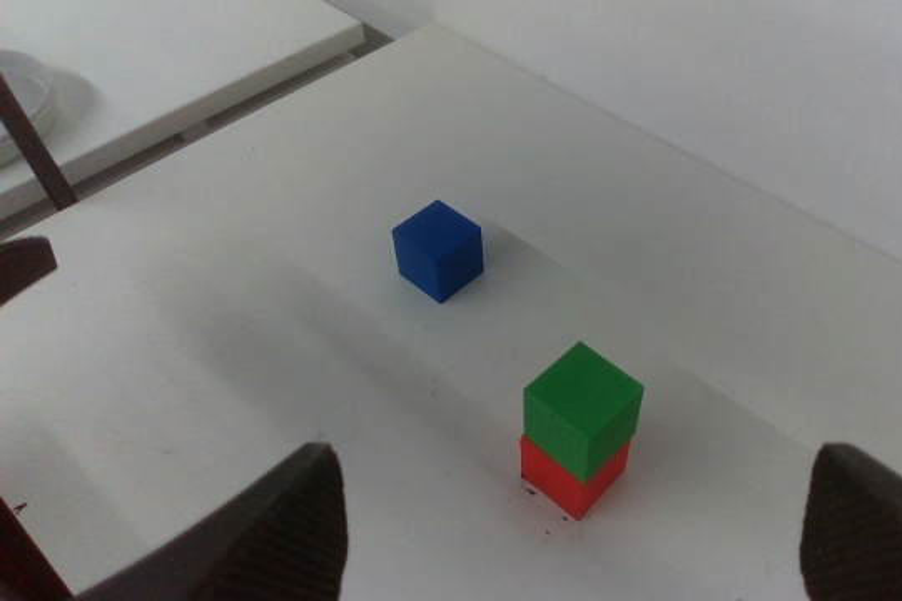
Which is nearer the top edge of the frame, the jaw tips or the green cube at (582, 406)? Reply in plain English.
The green cube at (582, 406) is nearer the top of the frame than the jaw tips.
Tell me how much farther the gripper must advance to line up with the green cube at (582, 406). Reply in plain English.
Close to 10.8 inches.
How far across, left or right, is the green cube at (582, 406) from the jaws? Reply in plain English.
Estimate: 0.7 inches right.
